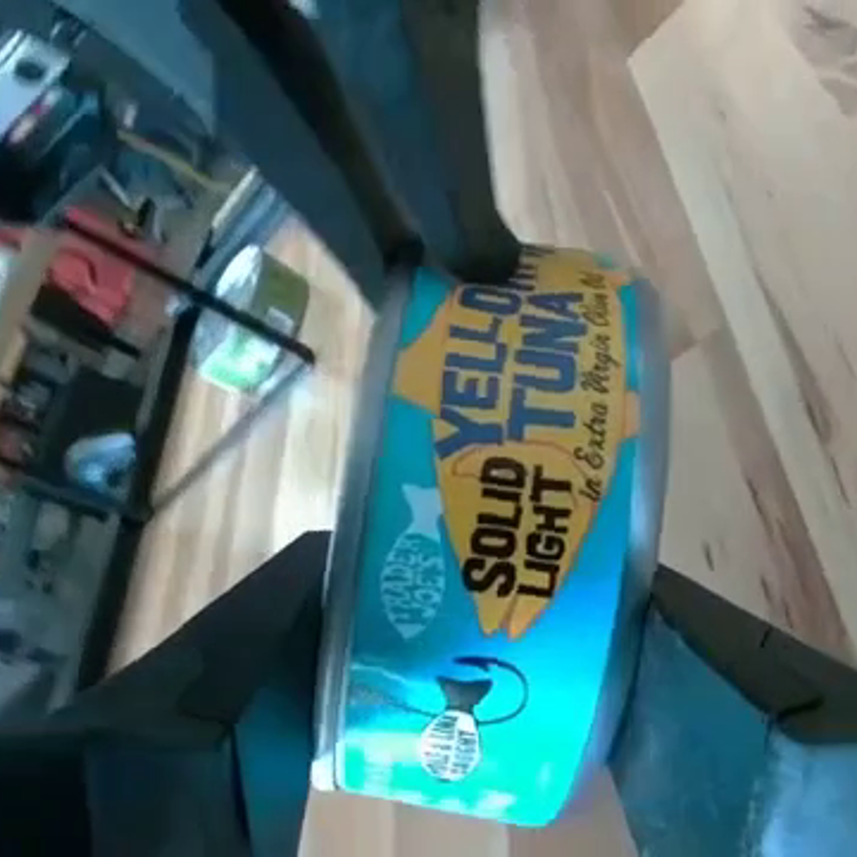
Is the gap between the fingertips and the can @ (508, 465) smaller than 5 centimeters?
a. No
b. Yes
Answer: b
